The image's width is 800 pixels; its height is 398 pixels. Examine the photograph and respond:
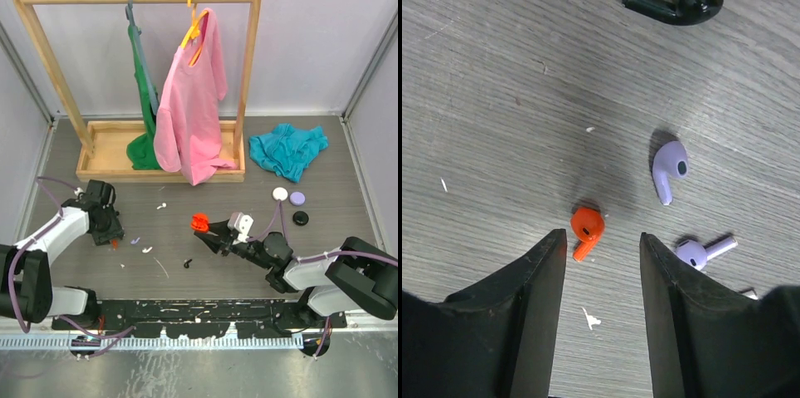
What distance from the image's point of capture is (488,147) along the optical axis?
136 millimetres

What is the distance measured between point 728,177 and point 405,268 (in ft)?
0.557

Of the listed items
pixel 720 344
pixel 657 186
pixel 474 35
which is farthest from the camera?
pixel 657 186

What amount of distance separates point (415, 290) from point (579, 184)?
112 mm

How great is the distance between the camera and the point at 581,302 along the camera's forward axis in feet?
0.635

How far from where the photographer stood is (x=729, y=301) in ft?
0.228

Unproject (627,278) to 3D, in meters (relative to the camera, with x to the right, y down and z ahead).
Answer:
(0.015, 0.046, 0.185)

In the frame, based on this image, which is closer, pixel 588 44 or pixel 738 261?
pixel 588 44

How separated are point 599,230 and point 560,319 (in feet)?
0.264

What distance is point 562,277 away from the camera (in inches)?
5.48

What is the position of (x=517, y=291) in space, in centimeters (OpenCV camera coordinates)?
(-2.0, 2.2, 7.9)

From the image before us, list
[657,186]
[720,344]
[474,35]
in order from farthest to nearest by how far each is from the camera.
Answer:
[657,186] > [474,35] > [720,344]

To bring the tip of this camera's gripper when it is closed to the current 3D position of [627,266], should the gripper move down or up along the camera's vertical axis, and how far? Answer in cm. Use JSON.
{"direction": "down", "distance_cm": 2.0}

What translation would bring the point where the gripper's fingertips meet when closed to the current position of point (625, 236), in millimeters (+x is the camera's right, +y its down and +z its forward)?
(13, 2, 18)

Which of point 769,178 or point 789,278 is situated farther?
point 789,278

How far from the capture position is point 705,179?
15.2cm

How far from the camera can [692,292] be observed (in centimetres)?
7.9

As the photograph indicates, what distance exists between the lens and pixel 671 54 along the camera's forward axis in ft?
0.395

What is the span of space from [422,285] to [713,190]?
162 millimetres

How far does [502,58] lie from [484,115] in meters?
0.023

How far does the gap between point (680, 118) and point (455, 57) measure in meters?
0.089

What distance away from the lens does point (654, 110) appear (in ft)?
0.433

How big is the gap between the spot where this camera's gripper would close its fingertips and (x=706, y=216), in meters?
0.056

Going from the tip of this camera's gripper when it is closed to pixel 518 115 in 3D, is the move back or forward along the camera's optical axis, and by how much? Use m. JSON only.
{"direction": "back", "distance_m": 0.020}

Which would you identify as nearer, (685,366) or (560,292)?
(685,366)

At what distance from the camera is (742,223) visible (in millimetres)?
168

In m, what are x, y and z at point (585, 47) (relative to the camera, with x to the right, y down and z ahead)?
(-0.006, -0.055, 0.117)
